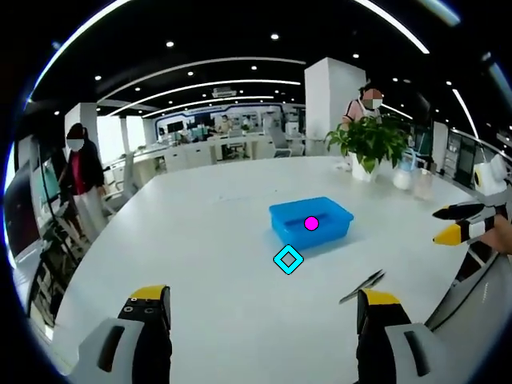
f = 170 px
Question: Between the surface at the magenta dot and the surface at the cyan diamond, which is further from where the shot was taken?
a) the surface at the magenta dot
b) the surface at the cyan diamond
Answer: a

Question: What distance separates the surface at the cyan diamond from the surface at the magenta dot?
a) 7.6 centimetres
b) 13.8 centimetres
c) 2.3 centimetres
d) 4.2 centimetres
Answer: b

